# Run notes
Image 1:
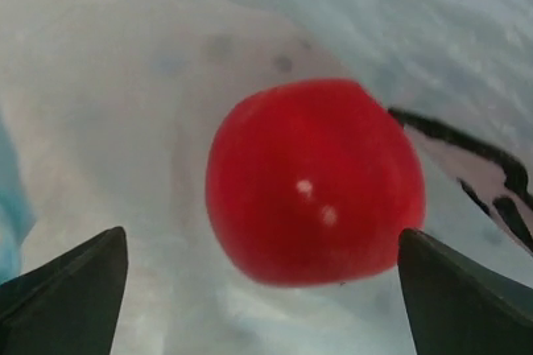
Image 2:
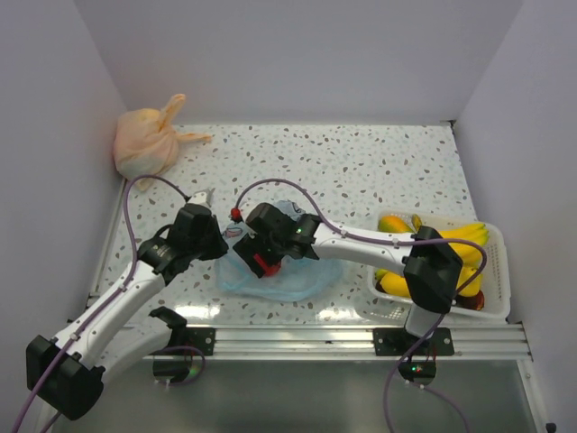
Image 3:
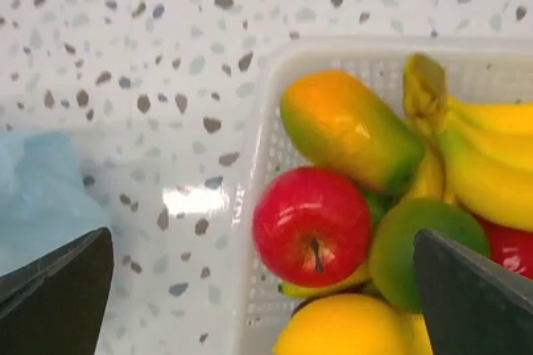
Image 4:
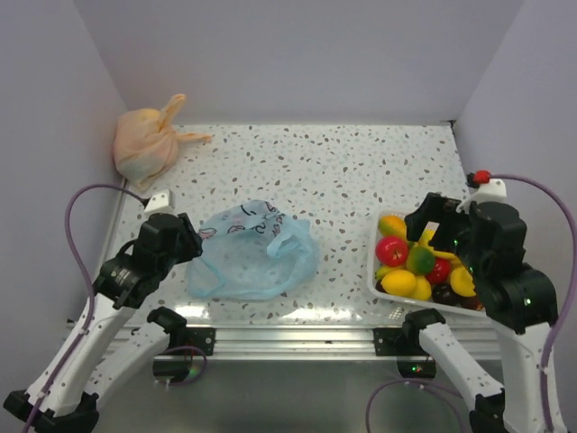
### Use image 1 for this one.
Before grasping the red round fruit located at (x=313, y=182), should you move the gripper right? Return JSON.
{"result": true}

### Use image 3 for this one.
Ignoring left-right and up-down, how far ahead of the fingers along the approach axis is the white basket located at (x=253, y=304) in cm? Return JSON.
{"result_cm": 8.7}

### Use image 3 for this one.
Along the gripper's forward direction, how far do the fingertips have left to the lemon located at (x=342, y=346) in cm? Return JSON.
{"result_cm": 4.4}

